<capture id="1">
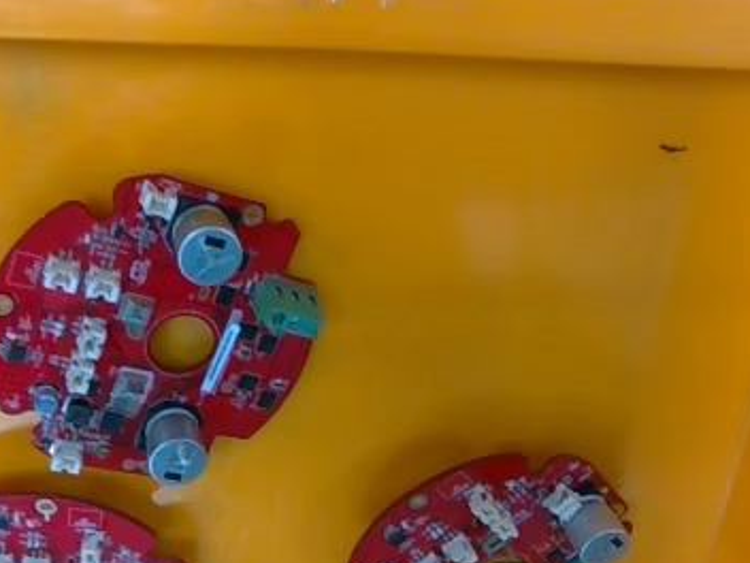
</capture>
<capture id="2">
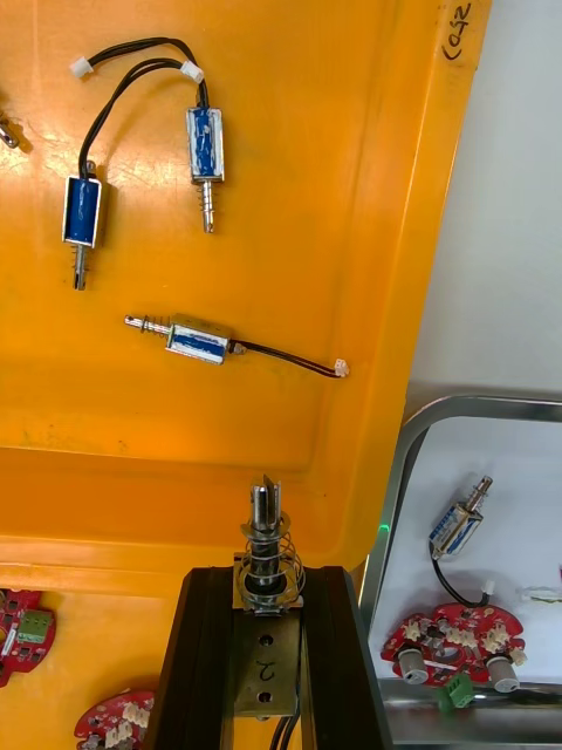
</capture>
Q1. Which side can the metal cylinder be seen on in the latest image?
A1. right

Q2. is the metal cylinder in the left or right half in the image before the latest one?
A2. left

